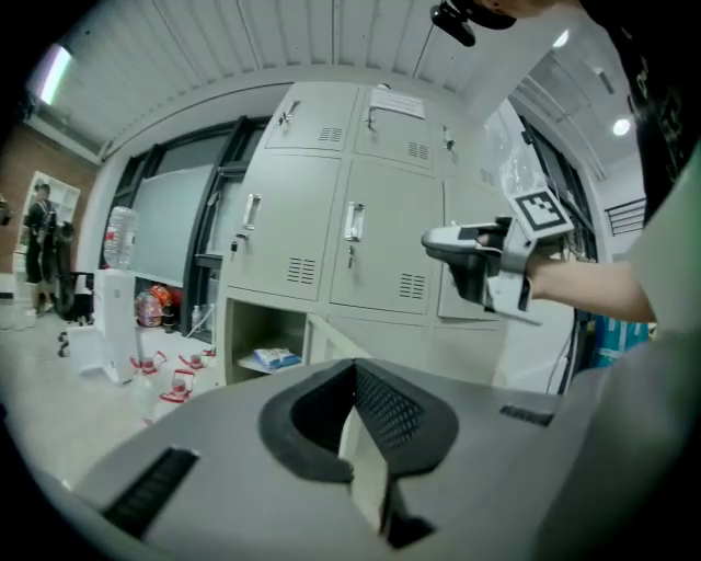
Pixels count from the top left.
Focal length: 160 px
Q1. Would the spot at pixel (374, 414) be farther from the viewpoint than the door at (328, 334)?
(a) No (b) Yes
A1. (a)

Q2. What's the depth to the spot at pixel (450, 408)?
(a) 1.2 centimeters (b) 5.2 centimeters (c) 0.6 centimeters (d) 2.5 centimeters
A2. (b)

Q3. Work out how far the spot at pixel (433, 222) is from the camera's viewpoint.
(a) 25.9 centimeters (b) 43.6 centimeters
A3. (b)

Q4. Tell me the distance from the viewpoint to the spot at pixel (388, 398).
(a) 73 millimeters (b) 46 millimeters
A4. (a)

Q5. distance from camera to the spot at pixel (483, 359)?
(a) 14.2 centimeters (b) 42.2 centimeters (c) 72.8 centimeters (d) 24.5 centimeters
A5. (b)

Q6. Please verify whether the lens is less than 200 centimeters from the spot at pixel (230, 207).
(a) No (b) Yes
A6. (b)

